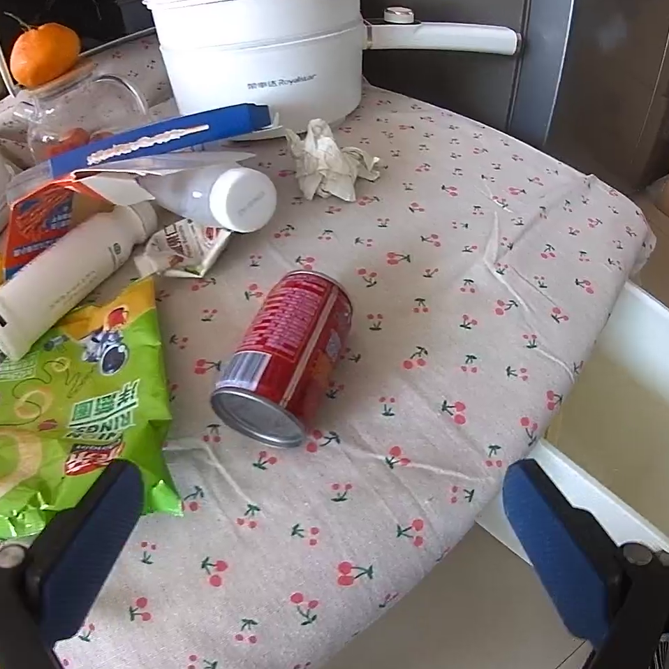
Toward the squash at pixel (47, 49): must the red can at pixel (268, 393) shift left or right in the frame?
Left.
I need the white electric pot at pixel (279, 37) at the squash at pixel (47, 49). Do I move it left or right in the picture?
Left.
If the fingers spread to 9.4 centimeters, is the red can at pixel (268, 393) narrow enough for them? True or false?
True.
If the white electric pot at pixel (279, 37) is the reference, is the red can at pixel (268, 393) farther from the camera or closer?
Closer.
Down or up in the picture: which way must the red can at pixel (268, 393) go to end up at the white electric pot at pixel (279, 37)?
Up.
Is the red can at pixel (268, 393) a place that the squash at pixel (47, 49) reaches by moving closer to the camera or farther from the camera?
Closer.
